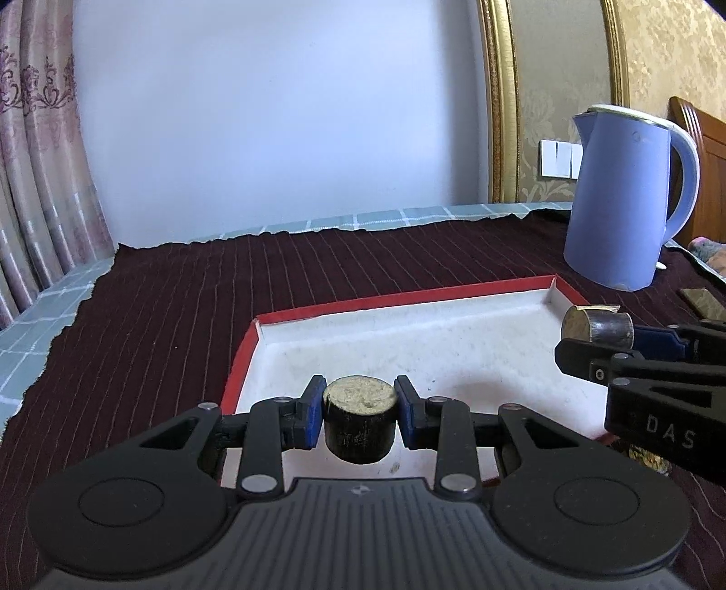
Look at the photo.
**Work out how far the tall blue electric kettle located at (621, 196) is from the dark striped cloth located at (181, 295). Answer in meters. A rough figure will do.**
0.59 m or so.

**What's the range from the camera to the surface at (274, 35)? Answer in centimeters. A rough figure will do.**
64 cm.

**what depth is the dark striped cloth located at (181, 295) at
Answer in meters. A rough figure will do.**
Approximately 0.43 m.

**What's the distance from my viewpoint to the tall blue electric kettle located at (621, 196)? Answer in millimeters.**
Estimated at 303 mm.

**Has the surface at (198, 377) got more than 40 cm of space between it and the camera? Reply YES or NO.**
NO.

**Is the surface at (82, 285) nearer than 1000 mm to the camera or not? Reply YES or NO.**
YES.

